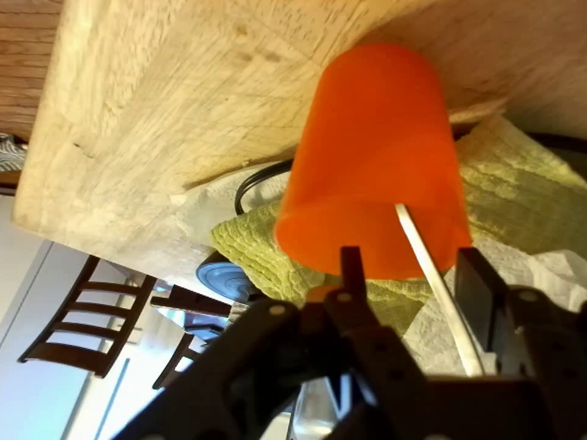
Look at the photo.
Point (227,274) and the crumpled yellow-green cloth near (257,244): which of them is farther from the lens?
Point (227,274).
Please estimate how far point (120,260) lies from the crumpled yellow-green cloth near (257,244). Use m.
0.305 m.
is point (12,141) more distant from the lens than point (120,260)
Yes.
